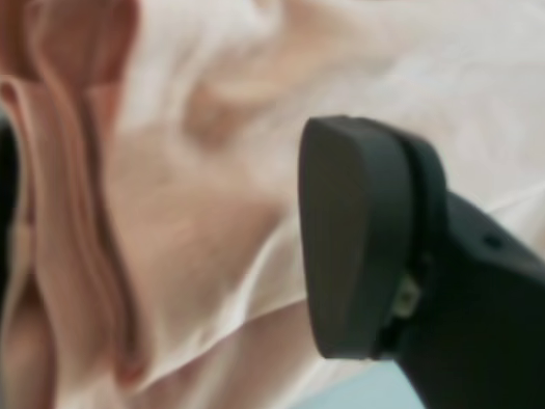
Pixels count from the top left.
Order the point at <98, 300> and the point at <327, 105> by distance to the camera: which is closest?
The point at <98, 300>
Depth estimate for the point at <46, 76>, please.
Approx. 0.093 m
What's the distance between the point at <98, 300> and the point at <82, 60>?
Approx. 0.043 m
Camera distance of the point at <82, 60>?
Approx. 0.097 m
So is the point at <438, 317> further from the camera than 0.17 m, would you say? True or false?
False
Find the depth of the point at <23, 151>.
Approx. 0.090 m
